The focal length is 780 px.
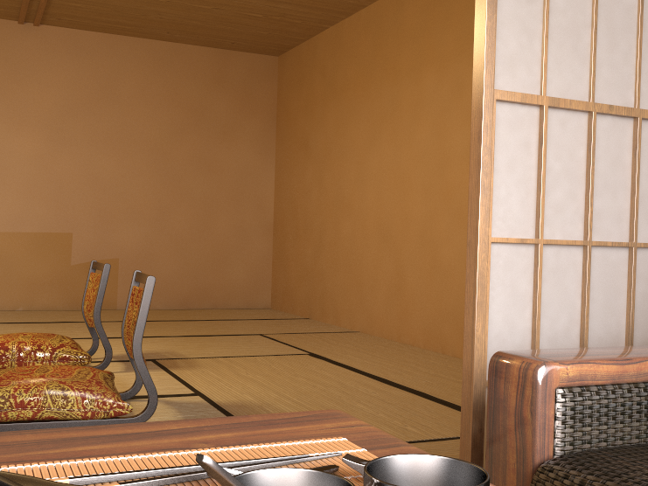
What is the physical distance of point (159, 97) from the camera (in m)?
7.22

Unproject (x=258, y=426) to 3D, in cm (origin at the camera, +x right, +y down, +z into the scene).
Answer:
(-7, 19, 78)

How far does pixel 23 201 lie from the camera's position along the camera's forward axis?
674cm

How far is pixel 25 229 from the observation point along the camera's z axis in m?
6.75

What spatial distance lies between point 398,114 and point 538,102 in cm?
392

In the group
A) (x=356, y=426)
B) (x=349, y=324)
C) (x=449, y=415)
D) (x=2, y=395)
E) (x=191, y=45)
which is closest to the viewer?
(x=356, y=426)

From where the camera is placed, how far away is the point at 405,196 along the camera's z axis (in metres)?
5.37

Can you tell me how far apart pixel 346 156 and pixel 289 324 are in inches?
56.5

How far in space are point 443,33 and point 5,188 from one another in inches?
157

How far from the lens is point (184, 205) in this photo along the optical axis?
7336 mm

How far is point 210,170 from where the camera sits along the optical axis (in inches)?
293

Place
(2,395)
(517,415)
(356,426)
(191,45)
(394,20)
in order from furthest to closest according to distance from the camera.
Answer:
(191,45) > (394,20) > (2,395) > (517,415) > (356,426)

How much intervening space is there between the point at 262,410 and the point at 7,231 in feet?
14.5

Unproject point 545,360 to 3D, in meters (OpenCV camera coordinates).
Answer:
(0.32, 0.17, 1.12)

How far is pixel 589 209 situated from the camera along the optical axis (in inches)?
66.2

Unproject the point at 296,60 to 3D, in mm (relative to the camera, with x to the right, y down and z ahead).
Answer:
(-262, -1704, 7275)

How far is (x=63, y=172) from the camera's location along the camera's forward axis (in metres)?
6.88

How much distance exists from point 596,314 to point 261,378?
163cm

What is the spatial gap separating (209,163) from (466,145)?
11.0ft

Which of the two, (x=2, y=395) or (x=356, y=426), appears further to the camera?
(x=2, y=395)

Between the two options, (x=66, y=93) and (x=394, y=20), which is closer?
(x=394, y=20)

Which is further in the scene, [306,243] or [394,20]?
[306,243]

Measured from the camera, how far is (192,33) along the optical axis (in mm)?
6936
